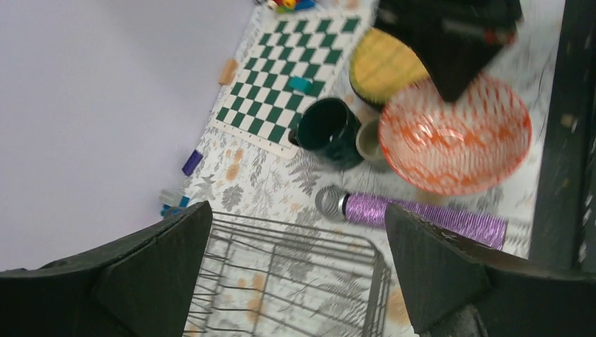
What depth does the camera see the surface at (535, 239) at? (Unit: mm) -> Approximately 315 mm.
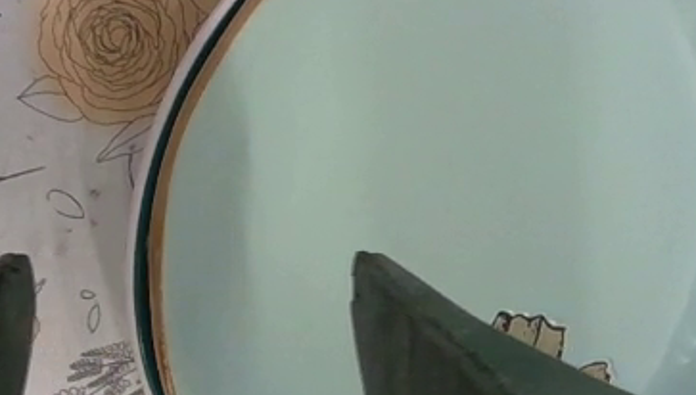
What depth does the camera see the surface at (376, 208) at? (Unit: mm) -> Approximately 240 mm.
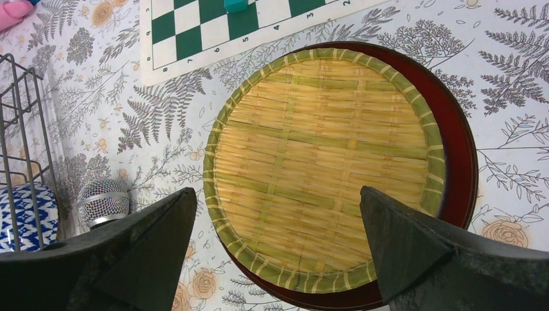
What depth does the camera see the surface at (132, 247) at? (Unit: mm) -> Approximately 87 mm.
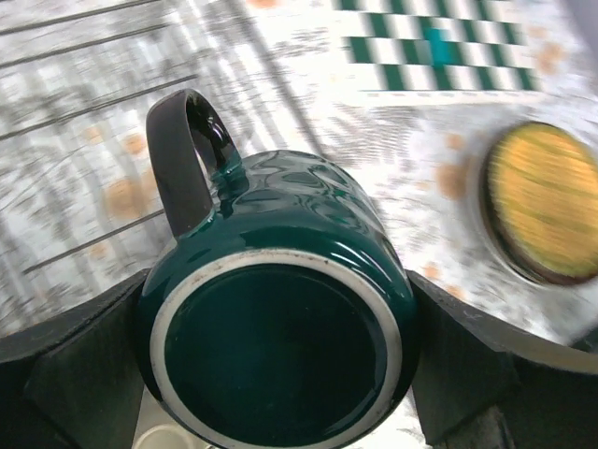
What depth does the camera see the surface at (174, 405) at? (Unit: mm) -> Approximately 107 mm.
